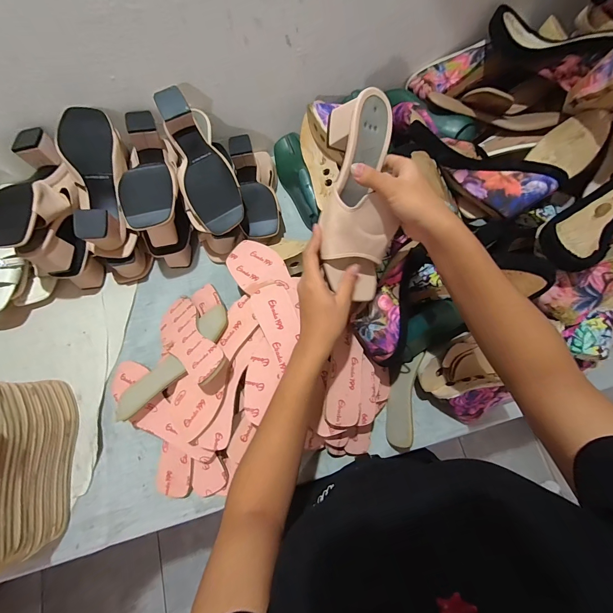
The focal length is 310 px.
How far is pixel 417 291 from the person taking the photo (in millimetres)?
482

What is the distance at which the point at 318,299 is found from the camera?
35.2cm

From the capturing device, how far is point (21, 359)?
0.571 meters

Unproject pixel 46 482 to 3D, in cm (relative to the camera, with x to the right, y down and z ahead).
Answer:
(-39.2, 26.5, 46.4)

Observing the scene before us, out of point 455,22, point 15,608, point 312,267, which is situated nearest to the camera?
point 312,267

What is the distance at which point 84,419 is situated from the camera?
54.2 centimetres

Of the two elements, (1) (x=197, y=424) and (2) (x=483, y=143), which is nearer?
(1) (x=197, y=424)

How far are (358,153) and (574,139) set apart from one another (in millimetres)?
421

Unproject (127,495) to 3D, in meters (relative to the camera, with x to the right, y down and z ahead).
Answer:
(-0.296, 0.313, 0.510)

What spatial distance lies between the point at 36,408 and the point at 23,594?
1157mm

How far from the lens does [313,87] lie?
60.8cm

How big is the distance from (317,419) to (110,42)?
0.645m

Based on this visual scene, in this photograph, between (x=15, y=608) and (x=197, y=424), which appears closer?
(x=197, y=424)

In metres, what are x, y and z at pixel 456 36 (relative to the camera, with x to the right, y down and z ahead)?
(0.284, -0.512, 0.584)

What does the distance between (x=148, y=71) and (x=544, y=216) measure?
731 mm

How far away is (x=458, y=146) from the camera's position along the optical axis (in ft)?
1.810

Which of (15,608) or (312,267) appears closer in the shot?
(312,267)

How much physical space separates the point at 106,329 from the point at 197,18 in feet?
1.768

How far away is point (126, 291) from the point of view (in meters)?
0.619

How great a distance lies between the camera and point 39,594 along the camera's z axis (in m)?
1.074

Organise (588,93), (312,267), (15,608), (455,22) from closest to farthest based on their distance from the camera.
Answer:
(312,267)
(588,93)
(455,22)
(15,608)

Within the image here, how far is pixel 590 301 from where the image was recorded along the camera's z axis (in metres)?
0.470

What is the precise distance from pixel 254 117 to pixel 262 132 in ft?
0.125
